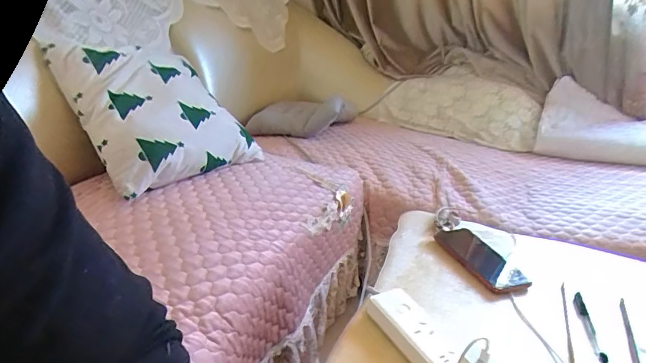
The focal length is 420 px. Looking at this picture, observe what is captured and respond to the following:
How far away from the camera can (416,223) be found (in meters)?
0.812

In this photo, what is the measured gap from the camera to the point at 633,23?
5.886ft

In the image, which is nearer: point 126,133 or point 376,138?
point 126,133

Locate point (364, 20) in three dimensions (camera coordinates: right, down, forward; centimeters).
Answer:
(17.7, -68.5, 179.4)

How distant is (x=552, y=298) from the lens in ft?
2.173

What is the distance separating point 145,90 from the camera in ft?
3.098

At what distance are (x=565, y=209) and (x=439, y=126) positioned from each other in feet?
2.160

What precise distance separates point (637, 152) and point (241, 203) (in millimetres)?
1472

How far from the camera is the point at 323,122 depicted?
1.456 metres

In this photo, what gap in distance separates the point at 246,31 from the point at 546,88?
1.309m

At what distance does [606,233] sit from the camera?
42.76 inches

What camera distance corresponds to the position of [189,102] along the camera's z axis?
1015 mm

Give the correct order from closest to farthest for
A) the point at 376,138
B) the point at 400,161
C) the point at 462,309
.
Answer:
the point at 462,309
the point at 400,161
the point at 376,138

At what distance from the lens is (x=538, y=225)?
1126mm

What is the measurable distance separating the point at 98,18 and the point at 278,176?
24.15 inches

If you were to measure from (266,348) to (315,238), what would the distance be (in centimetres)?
23.9

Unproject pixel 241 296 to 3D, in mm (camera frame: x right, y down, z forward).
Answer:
(-130, 185, 680)

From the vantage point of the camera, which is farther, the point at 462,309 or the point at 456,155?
the point at 456,155

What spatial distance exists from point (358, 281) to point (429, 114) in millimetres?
818

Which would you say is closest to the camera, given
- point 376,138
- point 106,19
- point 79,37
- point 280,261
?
point 280,261

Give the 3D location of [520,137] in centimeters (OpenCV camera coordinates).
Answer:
(77.9, -17.4, 166.9)

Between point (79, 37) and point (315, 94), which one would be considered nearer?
point (79, 37)

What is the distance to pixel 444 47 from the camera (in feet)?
6.656
